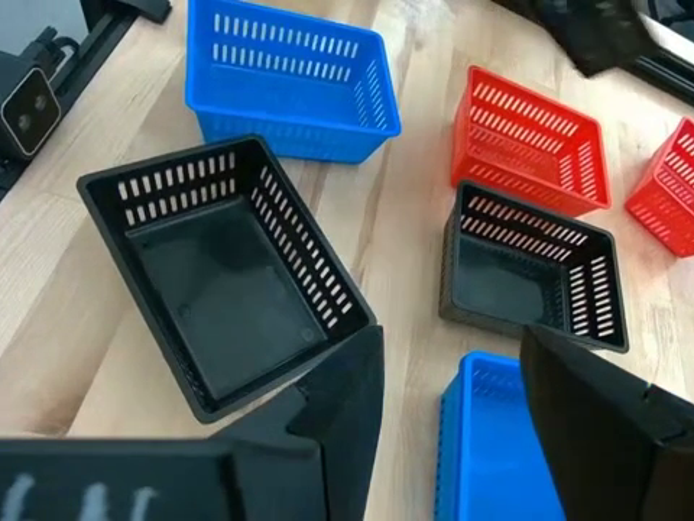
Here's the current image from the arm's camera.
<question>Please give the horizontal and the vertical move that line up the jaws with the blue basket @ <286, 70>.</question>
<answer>Lining up the fingers on the blue basket @ <286, 70> means moving them 11.8 cm left and 7.0 cm up.</answer>
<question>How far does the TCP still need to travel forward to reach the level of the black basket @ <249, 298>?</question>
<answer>Measured along the approach axis, the fingertips are short of the black basket @ <249, 298> by 19.1 cm.</answer>
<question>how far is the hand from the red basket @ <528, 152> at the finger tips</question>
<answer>Straight-line range from the fingertips to the red basket @ <528, 152>: 42.6 cm.</answer>
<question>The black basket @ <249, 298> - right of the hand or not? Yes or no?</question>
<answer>No.</answer>
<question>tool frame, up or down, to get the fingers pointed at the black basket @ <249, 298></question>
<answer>In the gripper frame, the vertical direction toward the black basket @ <249, 298> is down.</answer>
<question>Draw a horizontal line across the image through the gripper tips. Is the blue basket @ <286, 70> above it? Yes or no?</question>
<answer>Yes.</answer>
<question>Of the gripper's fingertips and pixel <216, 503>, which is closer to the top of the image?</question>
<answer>The gripper's fingertips are nearer the top of the image than pixel <216, 503>.</answer>
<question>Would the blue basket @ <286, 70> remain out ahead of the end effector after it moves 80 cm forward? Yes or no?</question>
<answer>No.</answer>
